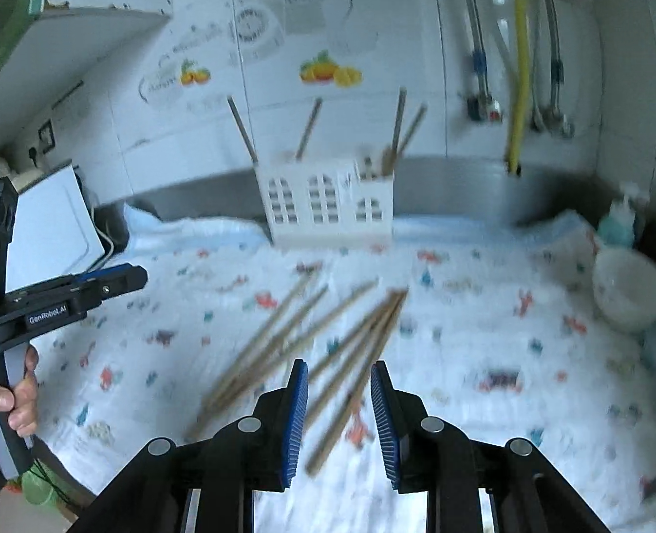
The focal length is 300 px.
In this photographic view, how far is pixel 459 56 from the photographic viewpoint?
360 millimetres

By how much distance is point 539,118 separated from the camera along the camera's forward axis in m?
0.36

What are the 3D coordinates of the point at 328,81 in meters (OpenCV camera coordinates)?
(0.000, -0.302, 0.422)

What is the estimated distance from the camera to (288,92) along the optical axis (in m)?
0.44

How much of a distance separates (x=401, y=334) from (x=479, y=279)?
0.14m

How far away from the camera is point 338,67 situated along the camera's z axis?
407 millimetres

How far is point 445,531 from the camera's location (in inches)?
1.44

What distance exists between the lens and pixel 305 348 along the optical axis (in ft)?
0.96

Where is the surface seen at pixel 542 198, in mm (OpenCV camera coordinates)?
(386, -134, 432)

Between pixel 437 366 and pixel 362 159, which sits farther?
pixel 362 159

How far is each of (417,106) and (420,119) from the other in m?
0.02

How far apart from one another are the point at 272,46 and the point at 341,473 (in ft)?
1.87

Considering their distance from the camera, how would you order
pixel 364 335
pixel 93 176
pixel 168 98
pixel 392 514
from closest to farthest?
pixel 392 514 < pixel 364 335 < pixel 168 98 < pixel 93 176

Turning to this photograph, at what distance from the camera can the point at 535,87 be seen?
341 millimetres

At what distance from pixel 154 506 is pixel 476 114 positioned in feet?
1.78

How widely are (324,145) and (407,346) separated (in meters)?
0.36

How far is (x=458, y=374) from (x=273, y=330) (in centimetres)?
19.8

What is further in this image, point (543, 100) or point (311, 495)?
point (543, 100)

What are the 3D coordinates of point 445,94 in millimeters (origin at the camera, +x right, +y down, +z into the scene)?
(186, -284, 402)

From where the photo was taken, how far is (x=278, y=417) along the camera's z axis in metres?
0.08

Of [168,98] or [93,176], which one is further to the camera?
[93,176]

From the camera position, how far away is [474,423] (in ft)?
0.65

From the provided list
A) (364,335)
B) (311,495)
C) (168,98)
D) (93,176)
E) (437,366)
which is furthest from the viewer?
(93,176)
